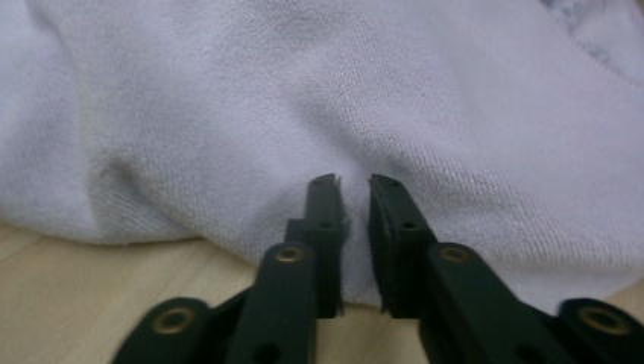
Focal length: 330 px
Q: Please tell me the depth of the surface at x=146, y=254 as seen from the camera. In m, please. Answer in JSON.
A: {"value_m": 0.12}
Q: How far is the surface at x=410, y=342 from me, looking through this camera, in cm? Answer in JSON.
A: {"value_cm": 11}
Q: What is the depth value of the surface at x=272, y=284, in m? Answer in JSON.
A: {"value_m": 0.06}
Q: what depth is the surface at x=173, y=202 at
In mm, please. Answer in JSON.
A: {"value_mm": 102}
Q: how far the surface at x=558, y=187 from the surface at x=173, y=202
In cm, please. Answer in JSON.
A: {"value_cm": 13}
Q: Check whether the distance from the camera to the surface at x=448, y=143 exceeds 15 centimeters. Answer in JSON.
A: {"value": false}
